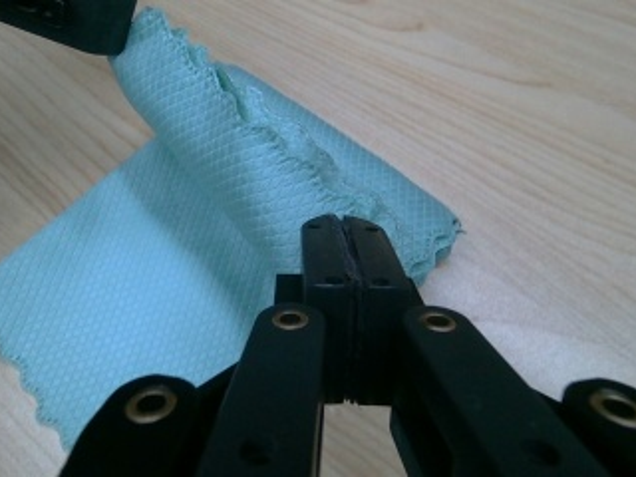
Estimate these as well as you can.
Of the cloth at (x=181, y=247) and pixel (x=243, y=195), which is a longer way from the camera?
cloth at (x=181, y=247)
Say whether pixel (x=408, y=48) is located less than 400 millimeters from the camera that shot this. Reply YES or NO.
YES
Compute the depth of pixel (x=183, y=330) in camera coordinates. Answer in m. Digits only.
0.150
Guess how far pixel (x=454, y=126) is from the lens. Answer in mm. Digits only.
188
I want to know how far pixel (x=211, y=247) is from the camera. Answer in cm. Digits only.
16.4
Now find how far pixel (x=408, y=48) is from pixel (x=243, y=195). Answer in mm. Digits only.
136
